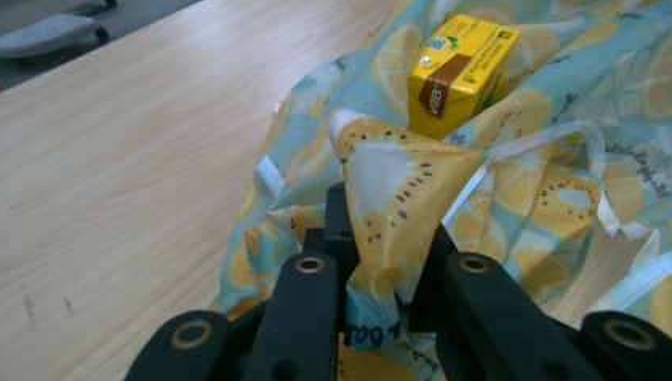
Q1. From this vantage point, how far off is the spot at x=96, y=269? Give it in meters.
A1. 0.241m or so.

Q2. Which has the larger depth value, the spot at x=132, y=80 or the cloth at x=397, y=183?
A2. Looks like the spot at x=132, y=80.

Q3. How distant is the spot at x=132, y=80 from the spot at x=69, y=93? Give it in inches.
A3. I get 2.6in.

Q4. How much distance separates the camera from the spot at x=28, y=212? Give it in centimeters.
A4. About 27.7cm.

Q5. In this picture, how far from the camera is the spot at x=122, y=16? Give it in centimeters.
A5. Close to 165.9cm.

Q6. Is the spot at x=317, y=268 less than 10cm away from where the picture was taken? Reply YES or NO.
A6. YES

